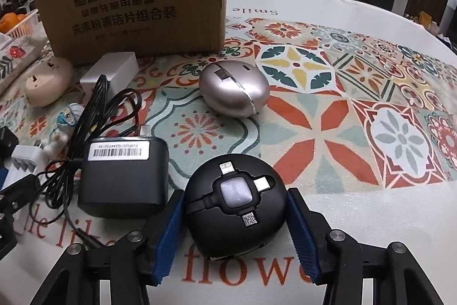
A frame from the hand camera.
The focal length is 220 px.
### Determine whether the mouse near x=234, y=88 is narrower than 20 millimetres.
no

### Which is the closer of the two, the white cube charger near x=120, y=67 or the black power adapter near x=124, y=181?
That's the black power adapter.

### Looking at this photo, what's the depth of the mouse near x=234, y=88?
Approximately 149 millimetres.

